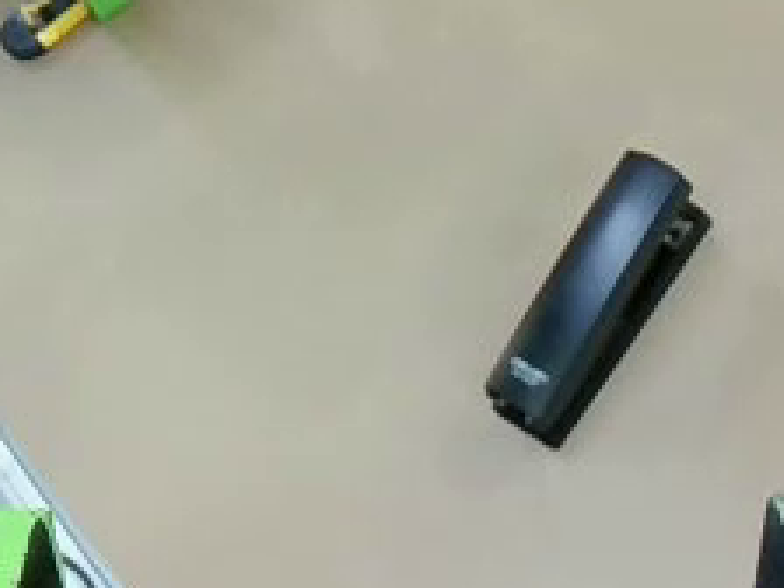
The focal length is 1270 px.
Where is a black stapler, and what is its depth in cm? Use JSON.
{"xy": [645, 225], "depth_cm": 48.3}
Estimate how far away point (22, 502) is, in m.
0.71
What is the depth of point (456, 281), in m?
0.55
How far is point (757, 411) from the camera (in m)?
0.48
